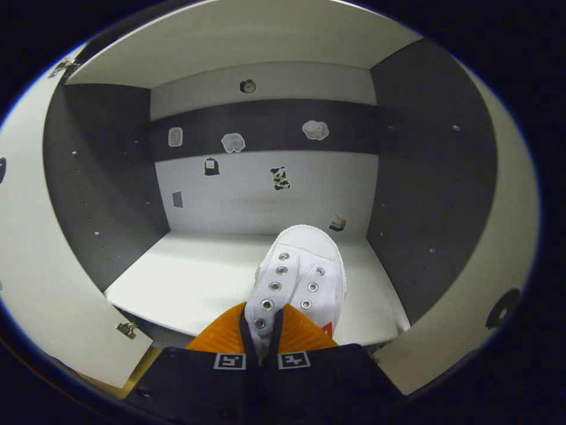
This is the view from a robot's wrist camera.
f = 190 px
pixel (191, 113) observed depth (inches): 12.8
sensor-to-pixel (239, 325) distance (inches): 3.8
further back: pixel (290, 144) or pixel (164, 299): pixel (290, 144)
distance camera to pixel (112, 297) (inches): 7.7
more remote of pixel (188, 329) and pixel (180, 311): pixel (180, 311)
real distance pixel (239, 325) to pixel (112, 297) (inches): 11.8
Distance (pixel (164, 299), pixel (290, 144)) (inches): 15.4
